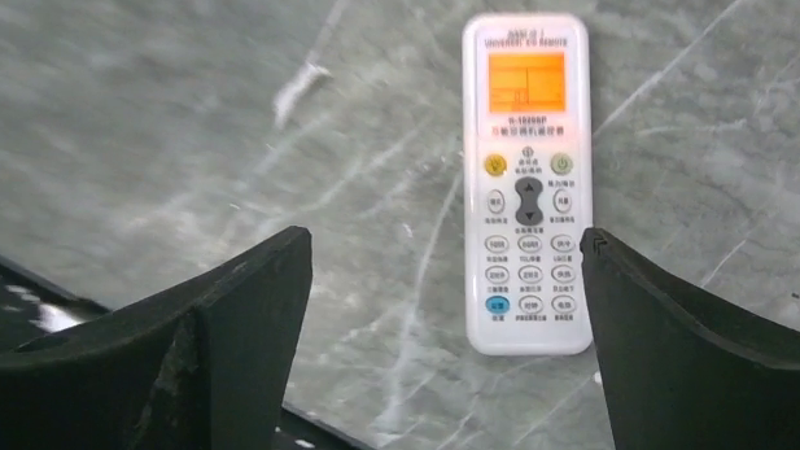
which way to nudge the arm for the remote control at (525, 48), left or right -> right
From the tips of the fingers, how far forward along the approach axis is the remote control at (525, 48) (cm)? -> 9.3 cm
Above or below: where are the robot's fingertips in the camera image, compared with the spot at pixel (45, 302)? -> above
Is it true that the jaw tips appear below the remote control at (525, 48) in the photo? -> yes
